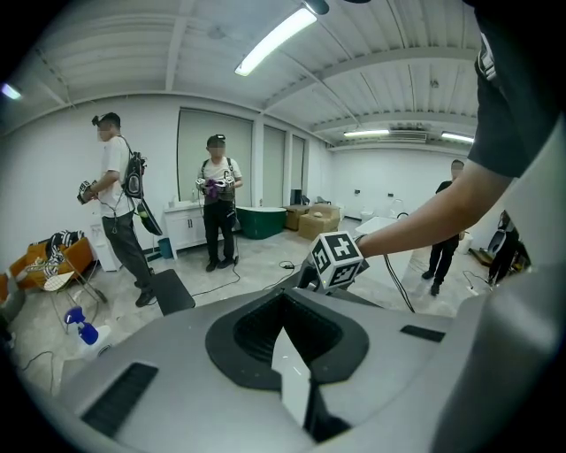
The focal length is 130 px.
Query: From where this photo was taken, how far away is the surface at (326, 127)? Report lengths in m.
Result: around 3.08 m
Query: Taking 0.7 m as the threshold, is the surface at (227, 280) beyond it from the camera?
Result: yes
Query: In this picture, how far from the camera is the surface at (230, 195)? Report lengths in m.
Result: around 1.44 m
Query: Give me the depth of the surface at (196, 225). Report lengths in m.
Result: around 1.94 m
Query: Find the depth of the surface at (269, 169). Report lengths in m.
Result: around 3.24 m
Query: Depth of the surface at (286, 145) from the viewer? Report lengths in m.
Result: around 3.32 m
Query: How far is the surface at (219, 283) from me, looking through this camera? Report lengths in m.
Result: around 1.41 m
